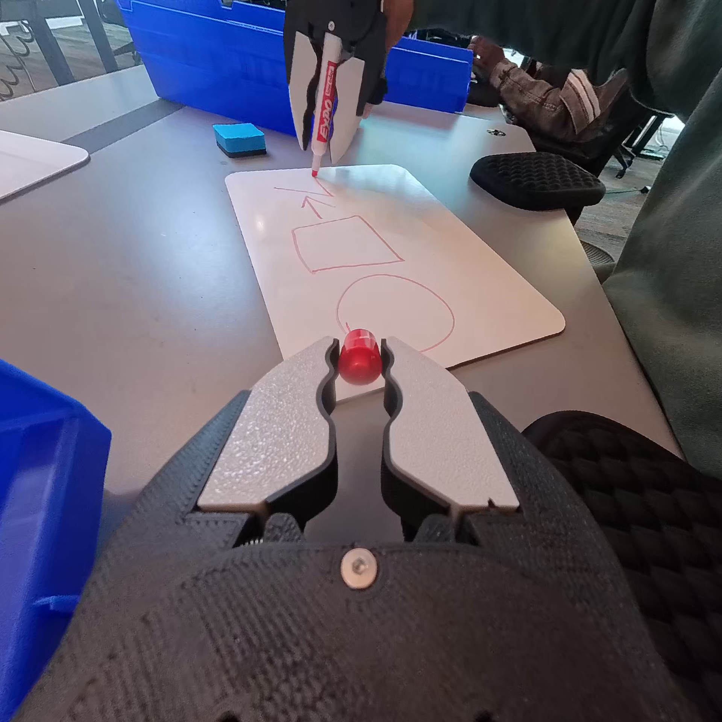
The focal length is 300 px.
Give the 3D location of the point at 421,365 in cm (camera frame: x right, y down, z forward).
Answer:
(2.1, 0.2, 10.7)

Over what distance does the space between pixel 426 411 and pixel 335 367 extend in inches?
1.97

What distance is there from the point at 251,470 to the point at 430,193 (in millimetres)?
396

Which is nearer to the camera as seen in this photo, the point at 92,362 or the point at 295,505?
the point at 295,505

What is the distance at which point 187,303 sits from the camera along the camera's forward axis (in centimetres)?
22.1

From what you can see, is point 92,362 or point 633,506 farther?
point 92,362

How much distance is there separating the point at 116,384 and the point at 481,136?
0.650 metres

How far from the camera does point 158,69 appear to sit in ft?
1.462

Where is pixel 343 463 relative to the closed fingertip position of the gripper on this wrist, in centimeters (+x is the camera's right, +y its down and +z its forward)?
(-0.9, 6.4, 1.9)

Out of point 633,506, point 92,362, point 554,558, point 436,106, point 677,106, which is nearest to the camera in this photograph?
point 554,558

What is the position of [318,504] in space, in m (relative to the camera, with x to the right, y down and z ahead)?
(-0.010, 0.035, 0.074)

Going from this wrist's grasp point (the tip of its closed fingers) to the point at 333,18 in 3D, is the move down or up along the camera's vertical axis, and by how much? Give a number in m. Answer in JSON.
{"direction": "up", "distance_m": 0.292}

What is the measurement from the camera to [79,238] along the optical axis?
0.829 feet

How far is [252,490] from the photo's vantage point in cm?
6.6

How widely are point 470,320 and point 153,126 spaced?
1.630 feet

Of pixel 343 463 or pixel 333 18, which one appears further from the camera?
pixel 333 18

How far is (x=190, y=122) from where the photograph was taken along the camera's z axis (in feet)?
1.432

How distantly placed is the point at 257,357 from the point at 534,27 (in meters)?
0.434

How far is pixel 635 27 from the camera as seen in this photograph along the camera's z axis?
29.1 cm

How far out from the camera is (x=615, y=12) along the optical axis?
0.292 meters

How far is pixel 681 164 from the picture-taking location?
0.253 m

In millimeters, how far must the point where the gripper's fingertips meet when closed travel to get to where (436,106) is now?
753

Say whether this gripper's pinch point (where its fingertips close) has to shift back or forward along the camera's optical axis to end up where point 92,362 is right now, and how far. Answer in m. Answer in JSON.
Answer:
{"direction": "forward", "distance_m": 0.039}

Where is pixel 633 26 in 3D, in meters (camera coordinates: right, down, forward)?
(0.262, -0.321, 0.291)

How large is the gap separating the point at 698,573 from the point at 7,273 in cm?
44.1

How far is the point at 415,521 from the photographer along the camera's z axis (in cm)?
7.3

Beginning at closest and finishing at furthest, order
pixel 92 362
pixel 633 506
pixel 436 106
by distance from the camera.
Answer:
pixel 633 506 → pixel 92 362 → pixel 436 106
